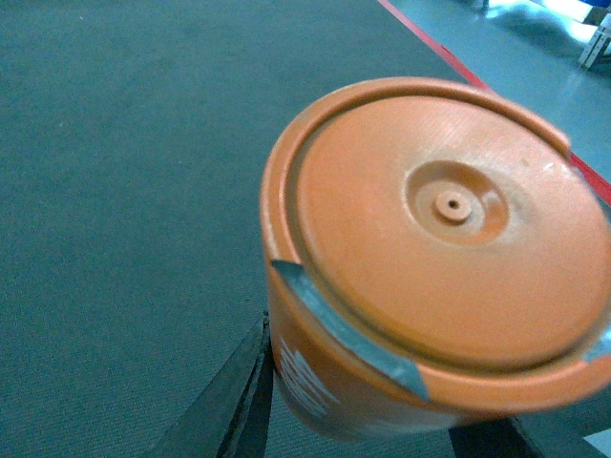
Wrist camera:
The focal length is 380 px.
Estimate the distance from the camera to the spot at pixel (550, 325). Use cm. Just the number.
5.9
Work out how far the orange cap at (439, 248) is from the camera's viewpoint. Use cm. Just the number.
6.0
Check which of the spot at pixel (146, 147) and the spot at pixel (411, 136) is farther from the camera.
spot at pixel (146, 147)
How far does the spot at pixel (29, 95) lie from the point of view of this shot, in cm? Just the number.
50.0
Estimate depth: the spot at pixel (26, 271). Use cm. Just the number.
30.8
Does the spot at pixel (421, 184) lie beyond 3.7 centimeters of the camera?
Yes
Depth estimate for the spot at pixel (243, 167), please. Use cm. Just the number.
42.0
